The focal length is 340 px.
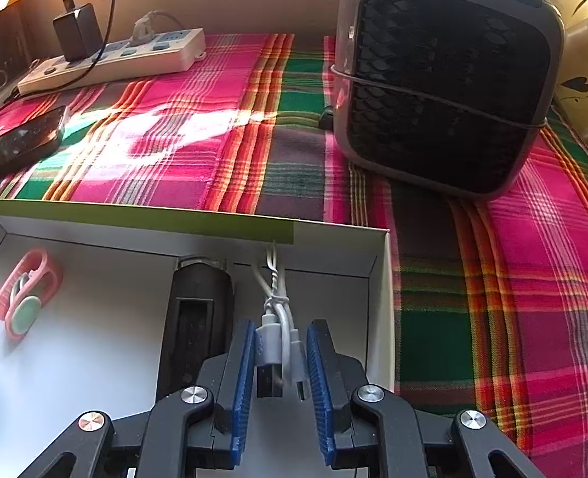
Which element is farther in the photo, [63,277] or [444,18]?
[63,277]

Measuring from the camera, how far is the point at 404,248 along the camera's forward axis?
16.8 centimetres

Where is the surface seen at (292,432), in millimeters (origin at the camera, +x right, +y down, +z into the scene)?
(0, 73, 114)

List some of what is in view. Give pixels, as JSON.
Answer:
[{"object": "cable", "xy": [277, 343]}]

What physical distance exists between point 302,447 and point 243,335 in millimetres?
51

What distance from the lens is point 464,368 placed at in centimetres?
13.0

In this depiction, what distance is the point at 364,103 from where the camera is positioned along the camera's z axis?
161 mm

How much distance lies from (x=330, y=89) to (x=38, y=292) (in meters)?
0.26

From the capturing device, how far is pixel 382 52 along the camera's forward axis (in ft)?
0.45

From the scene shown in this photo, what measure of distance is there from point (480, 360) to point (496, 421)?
1.20 inches

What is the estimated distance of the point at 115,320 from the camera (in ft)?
0.46

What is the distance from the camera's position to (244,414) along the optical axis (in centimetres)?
7.9

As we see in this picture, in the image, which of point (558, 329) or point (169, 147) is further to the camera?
point (169, 147)

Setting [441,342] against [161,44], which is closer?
[441,342]

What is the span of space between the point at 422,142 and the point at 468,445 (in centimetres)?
14.4

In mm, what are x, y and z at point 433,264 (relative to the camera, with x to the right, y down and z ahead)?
(72, 13, 163)

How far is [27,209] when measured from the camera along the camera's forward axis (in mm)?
148

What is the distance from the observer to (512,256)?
16.5cm
